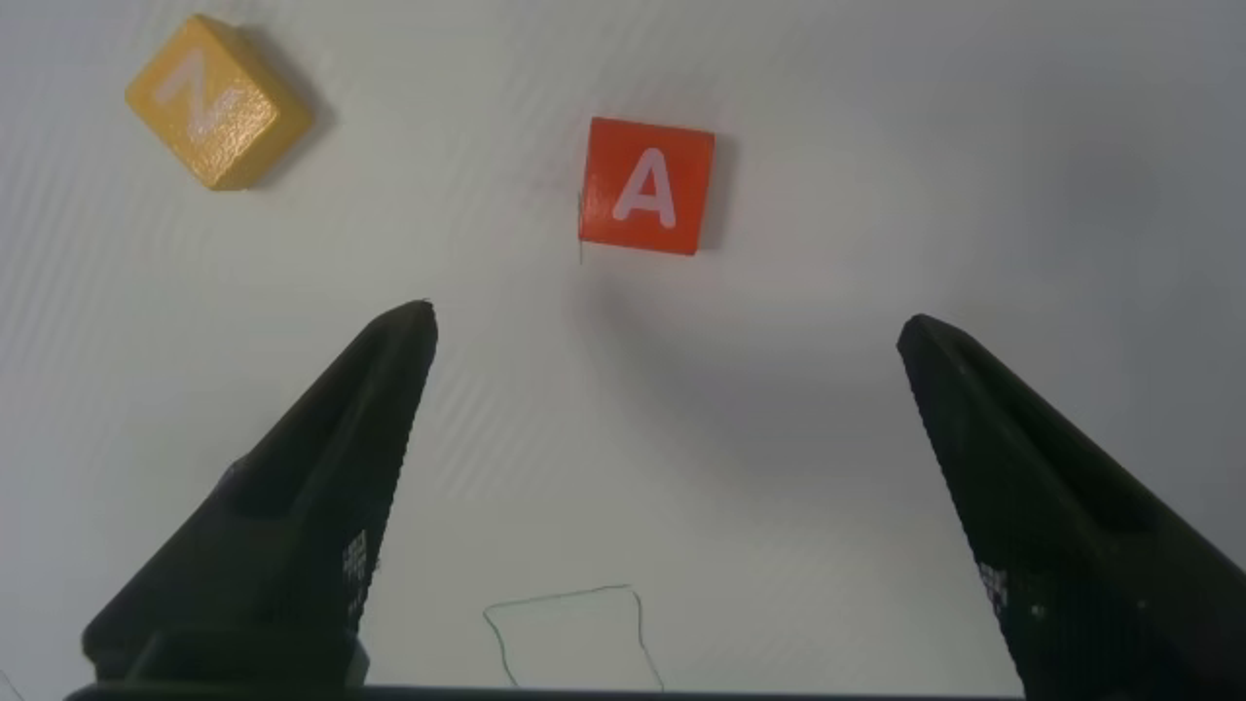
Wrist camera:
### I'm about to grab the block. How wide is it? Give it in centimetres. Number only.
3.0

### Tell me the distance between the camera and the block. Give it in centimetres. Number only.
15.2

